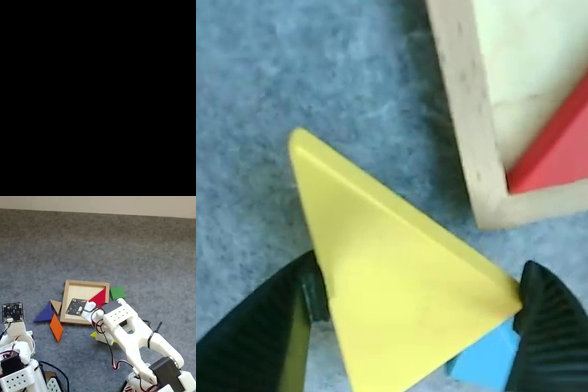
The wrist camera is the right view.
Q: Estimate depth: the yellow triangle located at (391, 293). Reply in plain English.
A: Along the camera's viewing axis, the yellow triangle located at (391, 293) is 112 millimeters out.
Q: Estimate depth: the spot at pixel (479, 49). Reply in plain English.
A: Along the camera's viewing axis, the spot at pixel (479, 49) is 97 millimeters out.
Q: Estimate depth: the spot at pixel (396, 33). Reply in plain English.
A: Along the camera's viewing axis, the spot at pixel (396, 33) is 106 millimeters out.
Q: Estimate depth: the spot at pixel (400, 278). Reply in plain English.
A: Along the camera's viewing axis, the spot at pixel (400, 278) is 109 millimeters out.
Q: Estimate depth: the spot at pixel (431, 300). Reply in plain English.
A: Along the camera's viewing axis, the spot at pixel (431, 300) is 112 millimeters out.
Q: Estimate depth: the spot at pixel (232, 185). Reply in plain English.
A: Along the camera's viewing axis, the spot at pixel (232, 185) is 125 millimeters out.
